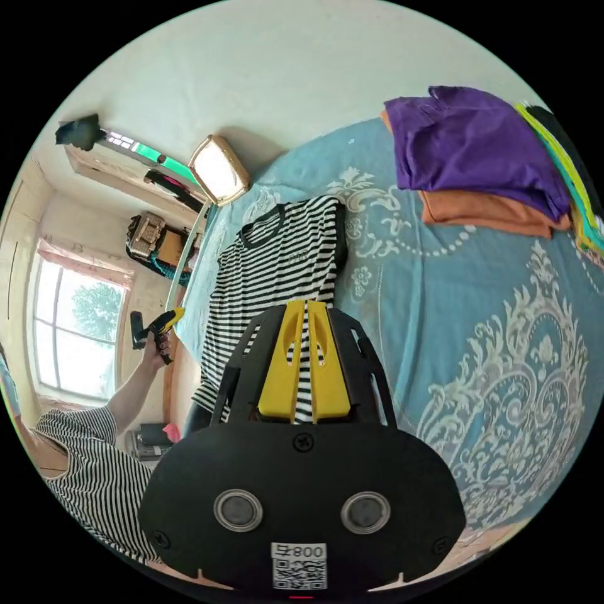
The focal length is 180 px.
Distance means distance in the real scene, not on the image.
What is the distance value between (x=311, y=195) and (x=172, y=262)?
2194mm

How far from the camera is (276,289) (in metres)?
0.406

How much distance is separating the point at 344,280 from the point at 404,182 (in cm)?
18.9

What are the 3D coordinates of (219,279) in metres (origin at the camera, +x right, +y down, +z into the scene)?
(-0.301, -0.100, 0.604)

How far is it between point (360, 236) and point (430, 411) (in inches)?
11.89

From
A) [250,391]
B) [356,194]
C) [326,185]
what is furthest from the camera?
[326,185]

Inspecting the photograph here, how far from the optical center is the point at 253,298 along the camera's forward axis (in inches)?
17.96

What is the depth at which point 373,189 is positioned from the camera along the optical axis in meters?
0.299

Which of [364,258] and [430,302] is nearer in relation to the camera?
[430,302]

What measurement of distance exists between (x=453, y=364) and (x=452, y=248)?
0.162 metres

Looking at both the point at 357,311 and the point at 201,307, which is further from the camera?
the point at 201,307

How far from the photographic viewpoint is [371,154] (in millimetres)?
313

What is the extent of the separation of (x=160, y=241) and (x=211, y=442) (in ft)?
7.916

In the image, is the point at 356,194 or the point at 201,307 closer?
the point at 356,194

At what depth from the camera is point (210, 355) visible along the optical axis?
0.533 m

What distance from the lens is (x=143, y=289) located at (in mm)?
2056

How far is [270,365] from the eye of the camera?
0.248 feet

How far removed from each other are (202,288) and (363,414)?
845mm

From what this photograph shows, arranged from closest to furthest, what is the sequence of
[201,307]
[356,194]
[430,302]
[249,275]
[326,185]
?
[430,302] < [356,194] < [326,185] < [249,275] < [201,307]

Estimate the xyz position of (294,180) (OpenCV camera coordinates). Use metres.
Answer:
(-0.019, -0.399, 0.476)

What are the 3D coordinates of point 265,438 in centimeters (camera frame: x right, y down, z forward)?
(-1.1, 4.1, 4.5)

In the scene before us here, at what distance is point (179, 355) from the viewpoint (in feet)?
8.382

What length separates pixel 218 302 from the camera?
57.6cm
